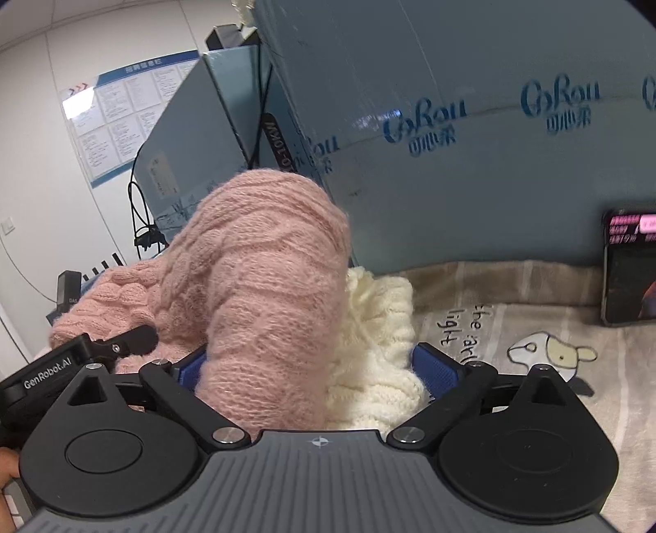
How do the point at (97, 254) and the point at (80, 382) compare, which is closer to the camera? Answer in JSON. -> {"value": "point at (80, 382)"}
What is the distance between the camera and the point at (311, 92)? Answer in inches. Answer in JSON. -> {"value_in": 6.8}
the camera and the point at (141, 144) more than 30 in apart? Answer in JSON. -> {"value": true}
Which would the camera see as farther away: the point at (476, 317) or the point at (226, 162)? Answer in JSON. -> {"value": "point at (226, 162)"}
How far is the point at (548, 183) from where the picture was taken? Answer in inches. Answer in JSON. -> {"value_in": 5.0}
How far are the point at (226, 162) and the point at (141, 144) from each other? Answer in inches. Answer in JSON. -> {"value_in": 76.5}
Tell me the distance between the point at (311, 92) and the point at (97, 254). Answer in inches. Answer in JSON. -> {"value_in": 75.9}
